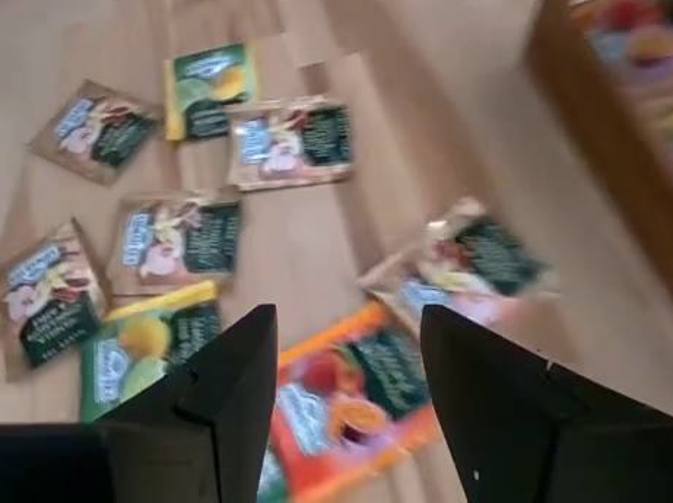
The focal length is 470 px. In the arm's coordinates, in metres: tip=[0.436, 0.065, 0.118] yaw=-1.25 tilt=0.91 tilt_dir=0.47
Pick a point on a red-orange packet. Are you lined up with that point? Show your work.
Red-orange packet: at (354, 408)
Going straight down, the gripper lands at: (386, 415)
Offset right in the image ~ -0.014 m
Offset up in the image ~ 0.003 m
Image right, in the arm's axes = (cos(yaw), sin(yaw)) = (cos(-1.25), sin(-1.25)) = (0.315, -0.949)
Image up, in the arm's axes = (-sin(yaw), cos(yaw)) = (0.949, 0.315)
Move = offset right * image right + offset up * image up = -0.014 * (0.315, -0.949) + 0.003 * (0.949, 0.315) = (-0.002, 0.014) m
Goal = tip + move = (0.436, 0.065) + (-0.002, 0.014) = (0.434, 0.079) m
Distance to move = sqrt((-0.002)**2 + 0.014**2) = 0.014 m
Lined up (within 0.02 m)? 0.014 < 0.02, so yes
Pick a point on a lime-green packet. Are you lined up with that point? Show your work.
Lime-green packet: at (155, 330)
Going straight down, the gripper lands at: (386, 415)
Offset right in the image ~ -0.113 m
Offset up in the image ~ 0.043 m
Image right, in the arm's axes = (cos(yaw), sin(yaw)) = (cos(-1.25), sin(-1.25)) = (0.315, -0.949)
Image up, in the arm's axes = (-sin(yaw), cos(yaw)) = (0.949, 0.315)
Move = offset right * image right + offset up * image up = -0.113 * (0.315, -0.949) + 0.043 * (0.949, 0.315) = (0.005, 0.121) m
Goal = tip + move = (0.436, 0.065) + (0.005, 0.121) = (0.441, 0.186) m
Distance to move = sqrt(0.005**2 + 0.121**2) = 0.121 m
Lined up (within 0.02 m)? 0.121 >= 0.02, so no
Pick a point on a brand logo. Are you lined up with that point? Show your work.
Brand logo: at (29, 270)
Going straight down, the gripper lands at: (386, 415)
Offset right in the image ~ -0.196 m
Offset up in the image ~ 0.083 m
Image right, in the arm's axes = (cos(yaw), sin(yaw)) = (cos(-1.25), sin(-1.25)) = (0.315, -0.949)
Image up, in the arm's axes = (-sin(yaw), cos(yaw)) = (0.949, 0.315)
Move = offset right * image right + offset up * image up = -0.196 * (0.315, -0.949) + 0.083 * (0.949, 0.315) = (0.017, 0.212) m
Goal = tip + move = (0.436, 0.065) + (0.017, 0.212) = (0.453, 0.277) m
Distance to move = sqrt(0.017**2 + 0.212**2) = 0.213 m
Lined up (within 0.02 m)? 0.213 >= 0.02, so no
